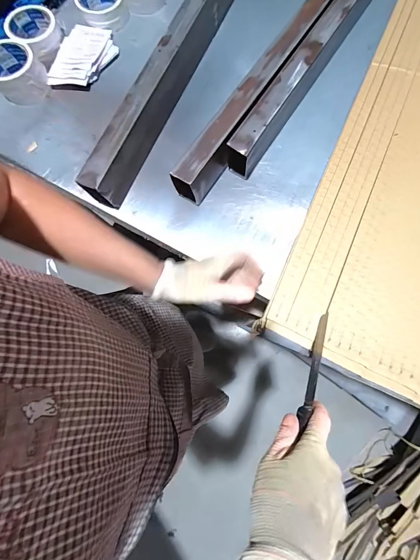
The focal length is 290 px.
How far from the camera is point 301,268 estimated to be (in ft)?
1.310

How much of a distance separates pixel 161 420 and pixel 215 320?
1023 mm

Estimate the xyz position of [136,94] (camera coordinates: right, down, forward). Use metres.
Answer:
(-0.119, -0.319, 0.493)

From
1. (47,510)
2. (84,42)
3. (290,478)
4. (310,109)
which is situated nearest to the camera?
(47,510)

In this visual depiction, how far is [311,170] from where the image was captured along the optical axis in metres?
0.526

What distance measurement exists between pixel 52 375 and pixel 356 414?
142.8 cm

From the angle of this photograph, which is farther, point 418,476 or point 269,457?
point 418,476

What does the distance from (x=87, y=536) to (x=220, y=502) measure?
51.80 inches

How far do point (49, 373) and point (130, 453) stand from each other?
4.94 inches

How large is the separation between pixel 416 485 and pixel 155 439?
120.4cm

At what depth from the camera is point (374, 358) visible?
1.202ft

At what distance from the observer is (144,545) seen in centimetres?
129.1

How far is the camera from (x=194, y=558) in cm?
125.4

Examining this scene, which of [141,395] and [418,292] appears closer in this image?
[141,395]

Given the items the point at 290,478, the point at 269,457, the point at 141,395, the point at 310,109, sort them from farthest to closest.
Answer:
the point at 310,109 → the point at 141,395 → the point at 269,457 → the point at 290,478

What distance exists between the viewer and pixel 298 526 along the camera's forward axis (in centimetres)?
23.7

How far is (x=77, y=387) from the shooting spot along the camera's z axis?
0.246m

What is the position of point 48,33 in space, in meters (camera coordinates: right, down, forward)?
(-0.326, -0.517, 0.620)

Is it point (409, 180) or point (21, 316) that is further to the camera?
point (409, 180)

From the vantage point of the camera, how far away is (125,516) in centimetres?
30.4

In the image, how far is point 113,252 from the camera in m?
0.373

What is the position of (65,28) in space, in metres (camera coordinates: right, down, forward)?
(-0.302, -0.546, 0.639)

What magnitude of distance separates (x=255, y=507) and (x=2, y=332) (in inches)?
9.36
